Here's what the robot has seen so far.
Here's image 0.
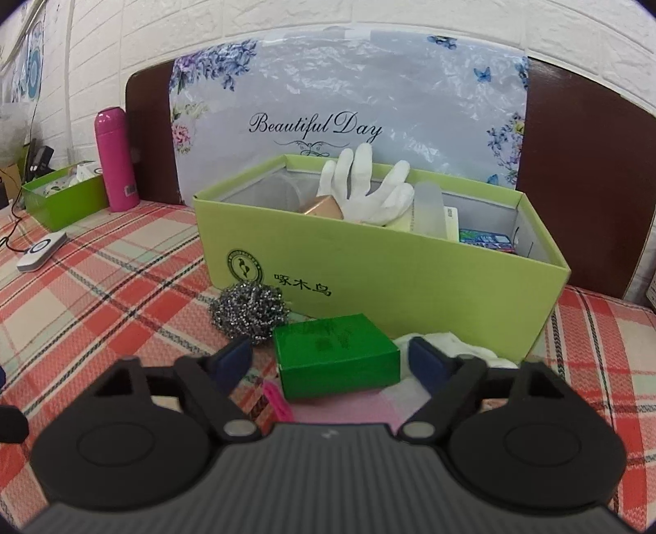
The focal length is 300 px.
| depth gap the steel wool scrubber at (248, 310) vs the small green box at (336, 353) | 5.5 centimetres |
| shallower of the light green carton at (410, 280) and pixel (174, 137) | the light green carton at (410, 280) |
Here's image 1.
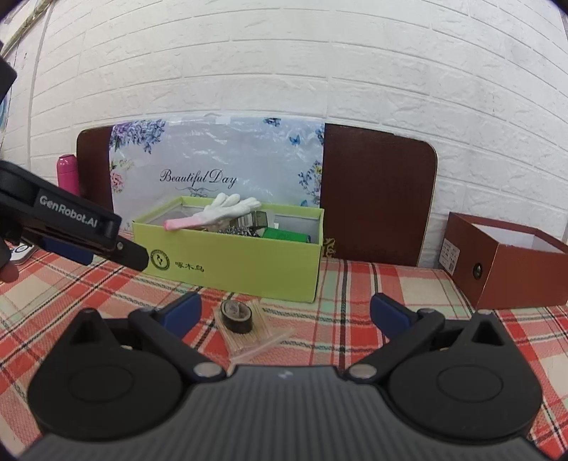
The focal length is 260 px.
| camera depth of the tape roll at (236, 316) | 27.5 centimetres |
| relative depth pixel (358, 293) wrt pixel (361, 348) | 10.0 centimetres |
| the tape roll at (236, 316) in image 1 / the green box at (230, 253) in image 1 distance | 8.9 centimetres |
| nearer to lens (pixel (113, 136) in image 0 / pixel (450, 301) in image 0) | pixel (450, 301) in image 0 |
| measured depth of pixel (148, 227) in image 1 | 34.3 centimetres |
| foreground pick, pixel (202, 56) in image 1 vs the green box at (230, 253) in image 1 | the green box at (230, 253) in image 1 |
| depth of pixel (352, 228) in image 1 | 47.5 centimetres |
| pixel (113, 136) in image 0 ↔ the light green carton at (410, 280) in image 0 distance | 53.5 centimetres |
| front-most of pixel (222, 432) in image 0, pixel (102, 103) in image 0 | pixel (222, 432) in image 0 |
